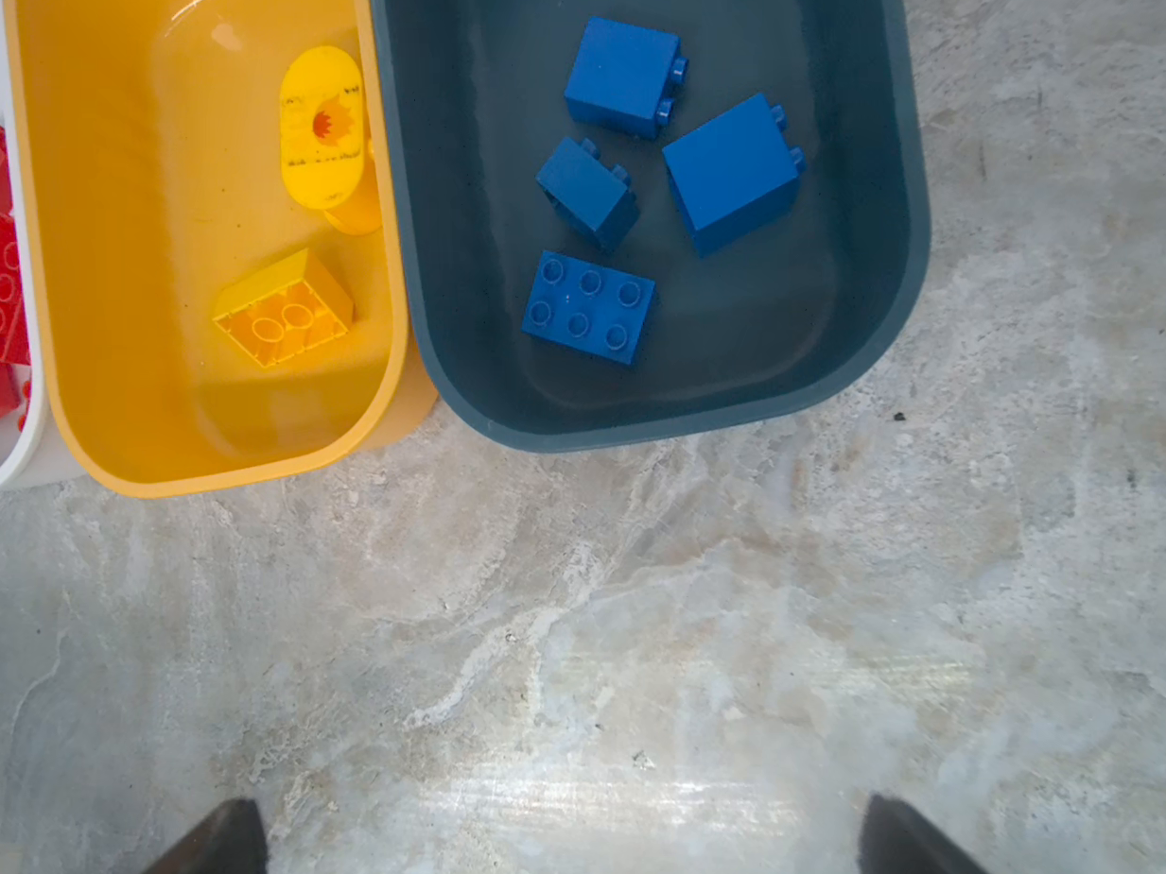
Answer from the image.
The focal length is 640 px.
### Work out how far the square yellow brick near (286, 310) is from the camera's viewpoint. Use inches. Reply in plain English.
The square yellow brick near (286, 310) has a depth from the camera of 10.7 in.

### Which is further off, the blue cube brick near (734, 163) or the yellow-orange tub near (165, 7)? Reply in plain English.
In terms of distance to the camera, between the blue cube brick near (734, 163) and the yellow-orange tub near (165, 7) the larger belongs to the yellow-orange tub.

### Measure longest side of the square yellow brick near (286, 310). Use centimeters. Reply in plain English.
End to end, the square yellow brick near (286, 310) spans about 5.3 cm.

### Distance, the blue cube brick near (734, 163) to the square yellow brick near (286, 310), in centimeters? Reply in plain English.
distance from the blue cube brick near (734, 163) to the square yellow brick near (286, 310) is roughly 18.9 cm

